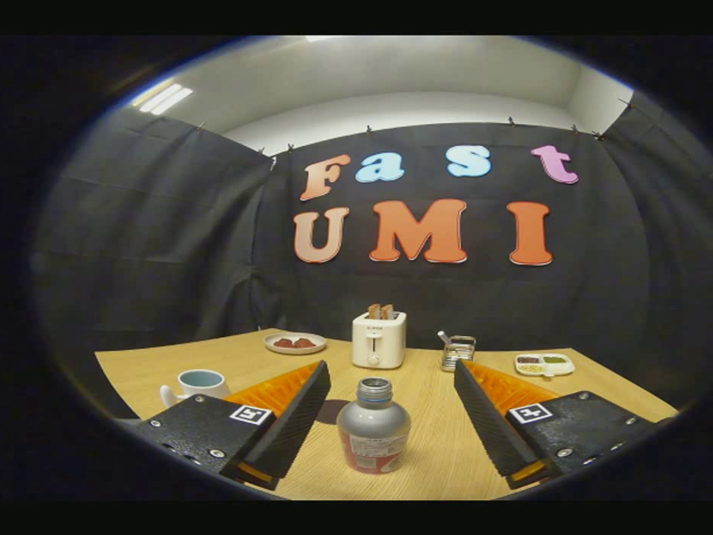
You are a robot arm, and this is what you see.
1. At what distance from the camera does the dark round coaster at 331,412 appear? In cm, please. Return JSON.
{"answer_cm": 36.7}
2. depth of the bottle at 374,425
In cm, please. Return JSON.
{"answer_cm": 17.0}
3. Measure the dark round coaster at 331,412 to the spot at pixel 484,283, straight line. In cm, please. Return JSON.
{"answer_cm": 67.8}
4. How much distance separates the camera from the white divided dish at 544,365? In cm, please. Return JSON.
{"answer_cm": 46.2}
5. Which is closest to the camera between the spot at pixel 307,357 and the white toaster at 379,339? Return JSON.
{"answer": "white toaster at 379,339"}
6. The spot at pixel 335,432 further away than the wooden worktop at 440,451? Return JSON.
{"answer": true}
